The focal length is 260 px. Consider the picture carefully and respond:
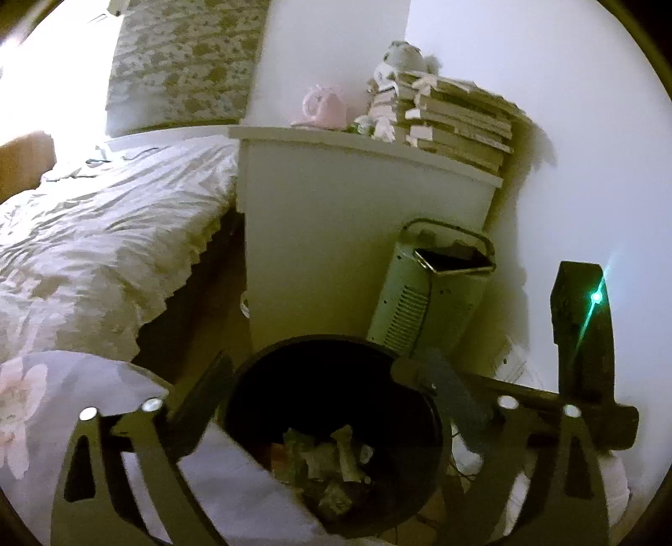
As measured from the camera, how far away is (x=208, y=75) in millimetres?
1102

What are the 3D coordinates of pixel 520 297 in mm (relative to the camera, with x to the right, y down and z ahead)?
(410, 37, 451)

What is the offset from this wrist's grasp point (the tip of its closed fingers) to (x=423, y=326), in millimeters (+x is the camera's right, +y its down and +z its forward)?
(176, 51, 331)

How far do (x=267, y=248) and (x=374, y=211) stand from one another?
240mm

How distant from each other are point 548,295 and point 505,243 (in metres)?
0.17

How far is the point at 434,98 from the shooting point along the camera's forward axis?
396mm

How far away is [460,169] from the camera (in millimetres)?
458

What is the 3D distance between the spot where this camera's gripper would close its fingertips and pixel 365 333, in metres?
0.59

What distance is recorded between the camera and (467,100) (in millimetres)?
385

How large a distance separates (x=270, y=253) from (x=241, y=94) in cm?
134.0

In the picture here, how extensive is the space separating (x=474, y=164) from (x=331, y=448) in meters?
0.66

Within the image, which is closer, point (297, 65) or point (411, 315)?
point (411, 315)

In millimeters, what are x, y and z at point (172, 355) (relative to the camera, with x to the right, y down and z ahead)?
(-462, 218, 631)

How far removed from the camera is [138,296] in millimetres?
466

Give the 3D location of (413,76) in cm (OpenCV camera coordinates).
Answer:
(20.2, -49.7, 45.9)

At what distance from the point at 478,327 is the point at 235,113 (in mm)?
1670

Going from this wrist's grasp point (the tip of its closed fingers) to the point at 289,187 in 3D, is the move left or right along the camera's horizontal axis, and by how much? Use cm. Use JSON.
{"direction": "left", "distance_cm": 8.0}

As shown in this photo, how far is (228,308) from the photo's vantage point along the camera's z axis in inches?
39.78

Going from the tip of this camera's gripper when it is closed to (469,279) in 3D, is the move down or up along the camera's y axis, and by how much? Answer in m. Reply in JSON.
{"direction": "up", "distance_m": 0.036}

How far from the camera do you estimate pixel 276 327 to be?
2.219ft

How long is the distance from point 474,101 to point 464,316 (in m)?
0.45

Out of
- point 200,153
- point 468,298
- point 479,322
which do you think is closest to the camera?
point 468,298

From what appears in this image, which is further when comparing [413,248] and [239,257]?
[239,257]

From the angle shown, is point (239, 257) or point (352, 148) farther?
point (239, 257)

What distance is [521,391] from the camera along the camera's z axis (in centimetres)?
8.8

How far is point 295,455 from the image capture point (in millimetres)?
384

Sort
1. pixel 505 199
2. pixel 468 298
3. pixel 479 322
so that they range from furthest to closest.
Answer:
pixel 479 322 → pixel 505 199 → pixel 468 298
